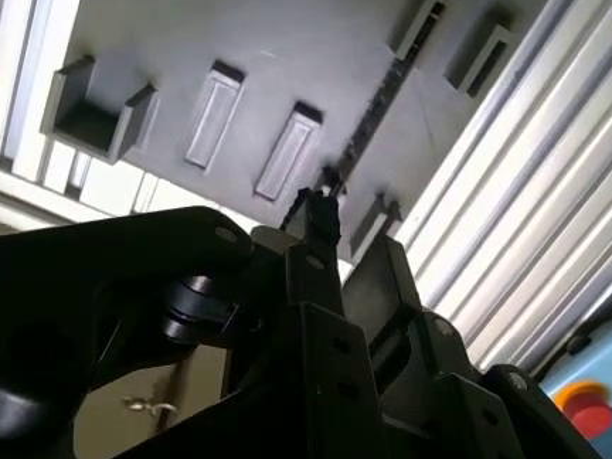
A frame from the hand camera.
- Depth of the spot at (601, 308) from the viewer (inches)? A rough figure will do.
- 15 in
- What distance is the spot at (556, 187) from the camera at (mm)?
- 333 mm
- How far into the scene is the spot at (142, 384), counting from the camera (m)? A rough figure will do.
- 0.54 m
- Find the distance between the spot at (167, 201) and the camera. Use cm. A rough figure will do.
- 34 cm
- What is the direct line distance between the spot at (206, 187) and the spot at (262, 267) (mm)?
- 225 mm
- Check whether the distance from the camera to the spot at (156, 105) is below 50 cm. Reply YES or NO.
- YES
